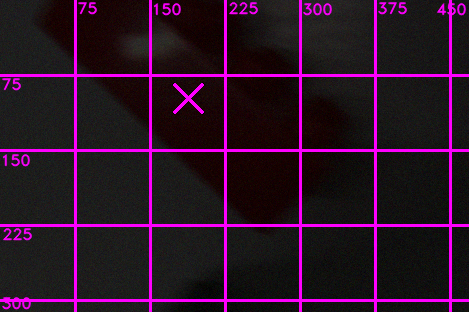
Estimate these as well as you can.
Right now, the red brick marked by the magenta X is 6 cm from the gripper tips.
